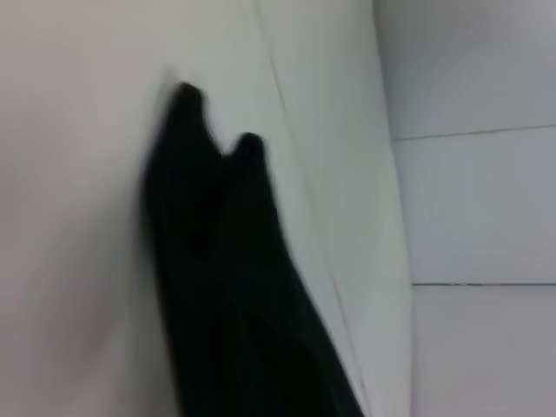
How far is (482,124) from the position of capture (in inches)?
39.86

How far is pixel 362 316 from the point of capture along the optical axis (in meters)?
0.637

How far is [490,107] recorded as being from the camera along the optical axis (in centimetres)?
98.9

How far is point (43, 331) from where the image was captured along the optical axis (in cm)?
15.0

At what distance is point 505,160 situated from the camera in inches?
41.18

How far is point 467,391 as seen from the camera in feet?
3.470

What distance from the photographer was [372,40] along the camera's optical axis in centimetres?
85.0

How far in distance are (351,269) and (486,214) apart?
0.648 m

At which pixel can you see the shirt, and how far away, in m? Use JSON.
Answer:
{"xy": [221, 287], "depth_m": 0.231}

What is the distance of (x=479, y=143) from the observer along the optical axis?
3.402ft

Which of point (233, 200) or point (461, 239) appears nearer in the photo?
point (233, 200)

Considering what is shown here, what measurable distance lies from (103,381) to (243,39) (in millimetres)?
217

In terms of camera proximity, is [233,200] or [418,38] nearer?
[233,200]

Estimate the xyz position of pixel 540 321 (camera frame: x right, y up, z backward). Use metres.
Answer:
(0.562, -0.230, -1.119)

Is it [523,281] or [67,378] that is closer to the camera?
[67,378]

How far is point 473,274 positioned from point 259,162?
1080 millimetres

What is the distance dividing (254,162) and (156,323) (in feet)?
0.294

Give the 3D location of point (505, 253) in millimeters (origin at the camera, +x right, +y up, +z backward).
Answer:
(508, -90, -1164)
